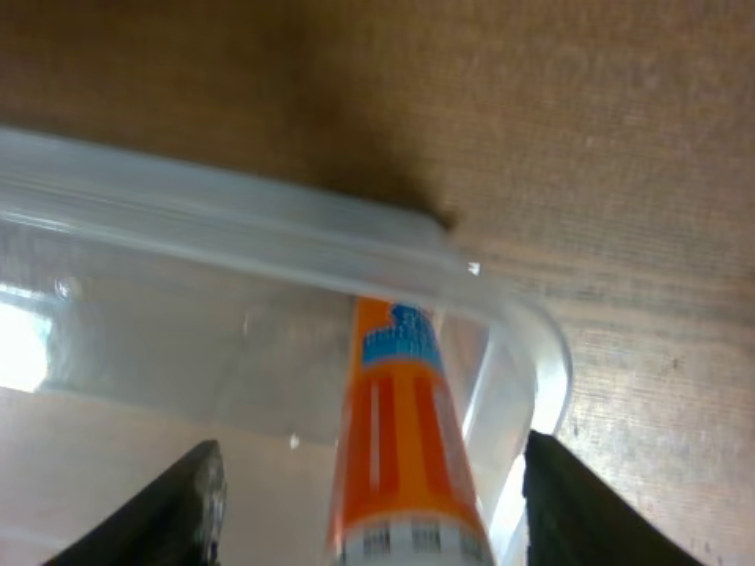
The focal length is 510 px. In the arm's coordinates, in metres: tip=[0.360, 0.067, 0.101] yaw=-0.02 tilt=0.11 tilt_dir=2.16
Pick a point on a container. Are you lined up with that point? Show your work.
Container: pixel (109, 290)
Going straight down, the gripper lands at: (352, 468)
Gap right in the image ≈ -0.109 m
Gap up in the image ≈ -0.008 m (as if seen from straight overhead; perspective puts the point's pixel above the landing spot)
Image right, in the arm's axes = (cos(yaw), sin(yaw)) = (cos(-0.02), sin(-0.02)) = (1.000, -0.020)
Image up, in the arm's axes = (-sin(yaw), cos(yaw)) = (0.020, 1.000)
Move = gap right × image right + gap up × image up = -0.109 × (1.000, -0.020) + (-0.008) × (0.020, 1.000) = (-0.109, -0.006) m
Goal = tip + move = (0.360, 0.067) + (-0.109, -0.006) = (0.251, 0.061) m
Length of the move = √((-0.109)² + (-0.006)²) = 0.109 m
Lined up (within 0.02 m)? 0.109 ≥ 0.02, so no
